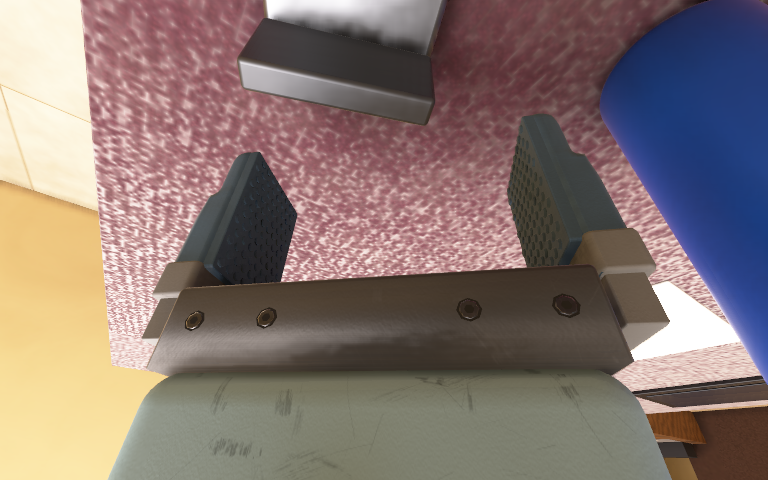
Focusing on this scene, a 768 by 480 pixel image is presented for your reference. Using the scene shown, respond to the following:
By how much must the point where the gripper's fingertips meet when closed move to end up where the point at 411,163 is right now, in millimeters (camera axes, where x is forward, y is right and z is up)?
(69, 15, 21)

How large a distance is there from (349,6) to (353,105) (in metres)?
0.040

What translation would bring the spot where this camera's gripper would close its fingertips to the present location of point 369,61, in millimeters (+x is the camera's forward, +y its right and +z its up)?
(-8, -8, 41)

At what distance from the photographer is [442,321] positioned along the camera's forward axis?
2.43 inches

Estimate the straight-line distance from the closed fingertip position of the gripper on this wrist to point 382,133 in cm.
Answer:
6.2

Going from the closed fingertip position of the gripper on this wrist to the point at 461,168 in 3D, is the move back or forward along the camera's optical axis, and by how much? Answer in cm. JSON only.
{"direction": "forward", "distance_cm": 7.1}

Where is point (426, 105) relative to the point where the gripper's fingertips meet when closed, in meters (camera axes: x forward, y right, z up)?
(-0.013, 0.013, 0.022)

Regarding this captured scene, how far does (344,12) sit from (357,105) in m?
0.040

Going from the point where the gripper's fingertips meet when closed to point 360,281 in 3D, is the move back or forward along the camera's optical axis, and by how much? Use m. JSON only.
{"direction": "back", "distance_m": 0.058}

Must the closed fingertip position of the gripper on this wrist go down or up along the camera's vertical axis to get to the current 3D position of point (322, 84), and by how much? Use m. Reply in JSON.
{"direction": "up", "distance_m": 0.027}

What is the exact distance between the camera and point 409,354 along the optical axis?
0.194 ft

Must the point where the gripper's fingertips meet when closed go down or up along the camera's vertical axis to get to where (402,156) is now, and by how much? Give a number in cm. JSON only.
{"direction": "up", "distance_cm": 2.4}

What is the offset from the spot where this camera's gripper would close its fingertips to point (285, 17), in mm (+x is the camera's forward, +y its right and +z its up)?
(-4, -41, 61)

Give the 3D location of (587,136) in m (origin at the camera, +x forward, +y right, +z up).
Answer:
(0.177, 0.114, 0.058)

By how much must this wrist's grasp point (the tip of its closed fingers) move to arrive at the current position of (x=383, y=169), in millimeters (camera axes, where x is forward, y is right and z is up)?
(74, -3, 18)

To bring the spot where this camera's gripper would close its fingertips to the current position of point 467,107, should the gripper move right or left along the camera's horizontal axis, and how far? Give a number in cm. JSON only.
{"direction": "right", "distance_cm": 4.1}

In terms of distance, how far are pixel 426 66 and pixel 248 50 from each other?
0.066 meters

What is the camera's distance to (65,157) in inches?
45.44

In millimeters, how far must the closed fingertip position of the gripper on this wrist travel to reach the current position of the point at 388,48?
51

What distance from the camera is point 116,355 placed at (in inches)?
23.86
